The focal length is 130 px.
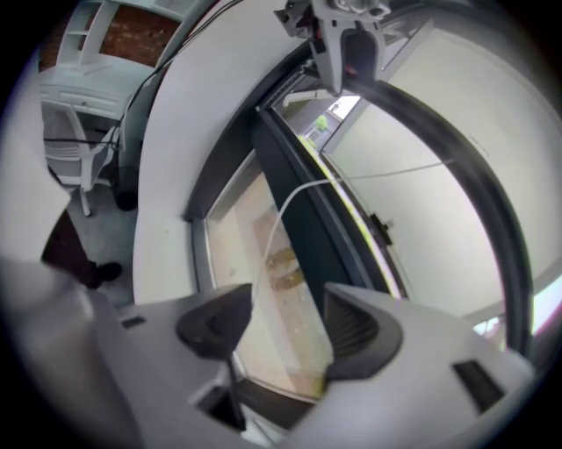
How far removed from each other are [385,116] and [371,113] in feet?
0.19

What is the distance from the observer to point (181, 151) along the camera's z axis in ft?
1.26

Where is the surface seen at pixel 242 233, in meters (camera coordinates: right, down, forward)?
(-0.260, 0.077, 0.822)

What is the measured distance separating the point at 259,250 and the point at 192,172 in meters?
0.59

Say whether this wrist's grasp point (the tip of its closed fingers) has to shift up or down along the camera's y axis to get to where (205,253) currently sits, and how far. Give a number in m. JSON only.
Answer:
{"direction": "down", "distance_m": 0.118}

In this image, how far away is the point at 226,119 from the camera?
36.1 cm

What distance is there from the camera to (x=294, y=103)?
33.5 centimetres

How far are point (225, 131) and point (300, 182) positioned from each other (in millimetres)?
377

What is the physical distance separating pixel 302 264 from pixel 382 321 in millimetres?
166

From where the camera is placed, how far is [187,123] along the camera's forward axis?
0.31 meters

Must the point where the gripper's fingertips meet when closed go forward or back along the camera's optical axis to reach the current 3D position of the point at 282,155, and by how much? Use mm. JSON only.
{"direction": "forward", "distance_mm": 131}

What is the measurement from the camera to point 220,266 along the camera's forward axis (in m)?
0.68

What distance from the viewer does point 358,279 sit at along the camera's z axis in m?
0.14

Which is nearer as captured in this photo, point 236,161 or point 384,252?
point 384,252

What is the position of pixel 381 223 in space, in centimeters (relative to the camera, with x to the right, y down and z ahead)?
(31.6, 0.5, 36.9)

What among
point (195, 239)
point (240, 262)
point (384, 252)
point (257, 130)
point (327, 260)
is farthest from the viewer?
point (240, 262)

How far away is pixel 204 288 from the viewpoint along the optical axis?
551 millimetres

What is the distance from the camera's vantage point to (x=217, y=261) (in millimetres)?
669

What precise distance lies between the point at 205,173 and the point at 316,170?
1.606ft

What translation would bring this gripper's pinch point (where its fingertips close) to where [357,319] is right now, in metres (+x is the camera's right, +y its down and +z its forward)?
(0.043, -0.006, -0.057)

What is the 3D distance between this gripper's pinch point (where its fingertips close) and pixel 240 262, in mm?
724

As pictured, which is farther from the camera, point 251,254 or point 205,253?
point 251,254

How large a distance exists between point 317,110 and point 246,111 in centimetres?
27.0

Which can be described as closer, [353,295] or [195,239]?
[353,295]

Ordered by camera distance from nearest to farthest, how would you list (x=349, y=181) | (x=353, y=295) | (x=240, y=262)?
(x=353, y=295)
(x=349, y=181)
(x=240, y=262)

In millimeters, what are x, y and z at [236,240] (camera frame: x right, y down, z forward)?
(-294, 120, 801)

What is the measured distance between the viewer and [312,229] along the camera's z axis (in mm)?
189
